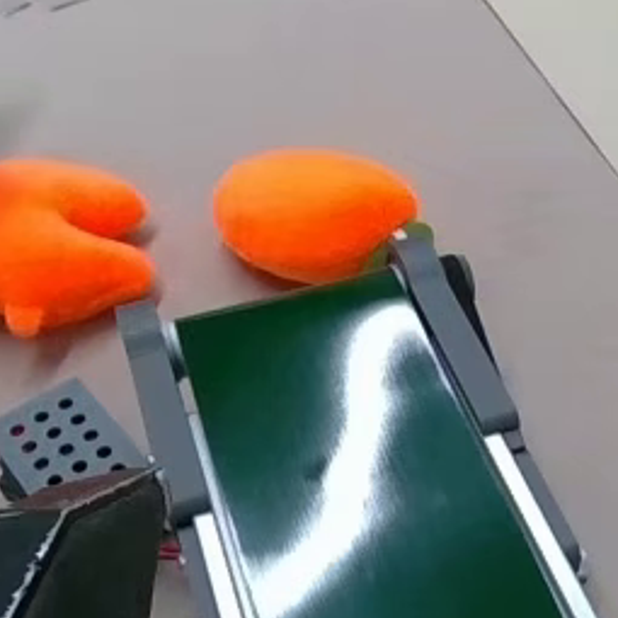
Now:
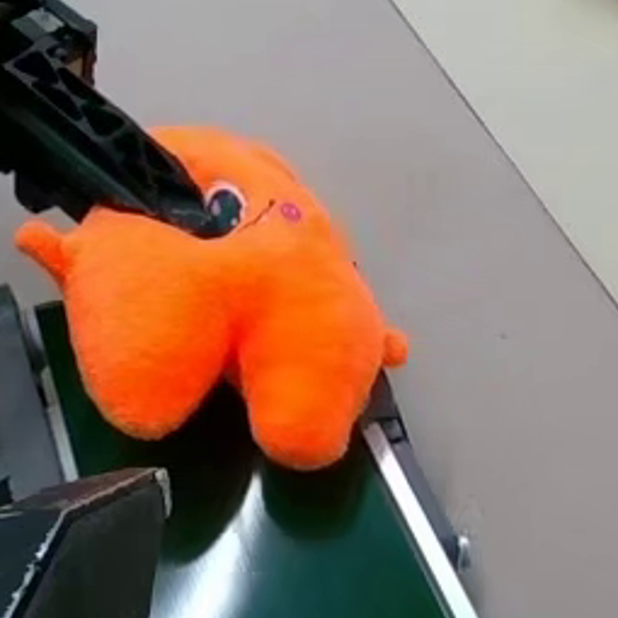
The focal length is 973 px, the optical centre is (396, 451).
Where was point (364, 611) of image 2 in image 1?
[488, 613]
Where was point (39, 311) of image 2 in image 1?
[179, 324]
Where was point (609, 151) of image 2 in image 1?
out of view
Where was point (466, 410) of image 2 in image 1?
[579, 424]
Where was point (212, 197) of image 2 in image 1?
moved
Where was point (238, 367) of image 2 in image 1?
moved
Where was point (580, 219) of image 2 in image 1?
out of view
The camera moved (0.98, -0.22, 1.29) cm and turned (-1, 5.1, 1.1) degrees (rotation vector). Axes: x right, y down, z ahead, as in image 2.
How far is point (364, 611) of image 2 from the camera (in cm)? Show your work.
Match in image 1: (488, 613)
Lens distortion: small
Without the rotation = (488, 613) rotated by (1, -5.1, -1.1) degrees = (404, 594)
Parallax in x = 404 − 364 = 40 px
Pixels from centre = 404 − 396 = 8 px
Depth = (focal length × move right − pixels from centre × move ahead) / parallax = (973 × 0.98 − 8 × 1.29) / 40 = (953.54 − 10.32) / 40 = 943.22 / 40 = 23.6 cm
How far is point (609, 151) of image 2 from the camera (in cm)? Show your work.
Match in image 1: out of view, so can't triangulate
Depth ≈ 43.3 cm
